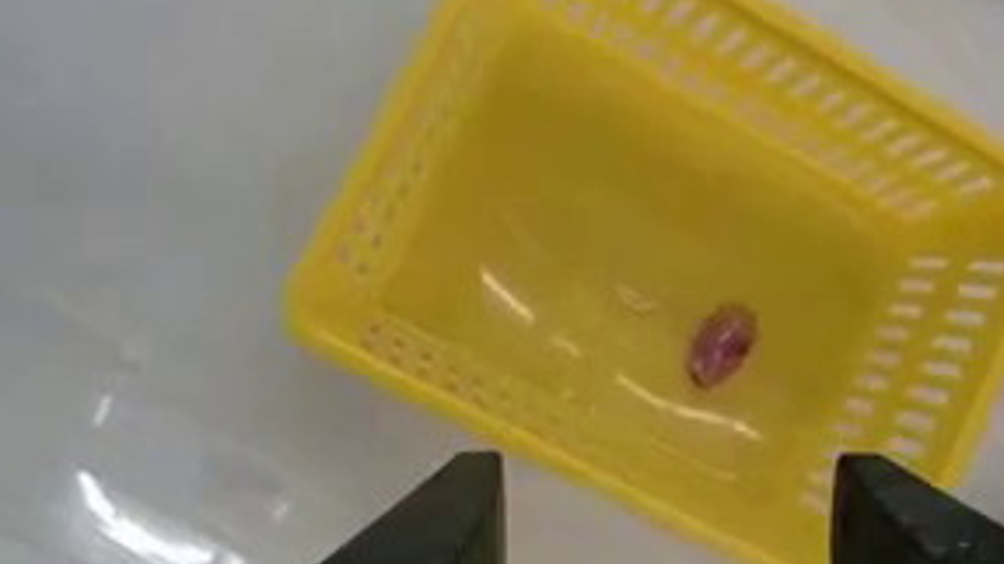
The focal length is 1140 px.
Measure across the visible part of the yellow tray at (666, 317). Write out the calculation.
True size: about 15.4 cm
Edge pixels: (391, 90), (993, 413)
Size in pixels = sqrt((993 - 391)^2 + (413 - 90)^2) = 683 px
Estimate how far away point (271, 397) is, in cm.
28.9
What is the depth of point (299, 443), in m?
0.290
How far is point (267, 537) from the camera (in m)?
0.289
